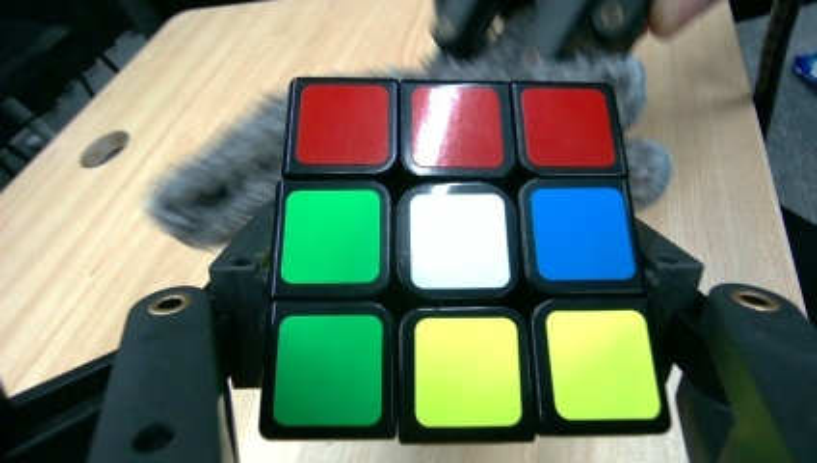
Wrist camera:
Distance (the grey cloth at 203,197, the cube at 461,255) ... 7.7 cm
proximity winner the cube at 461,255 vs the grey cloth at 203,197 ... The cube
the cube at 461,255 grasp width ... 2.0 cm
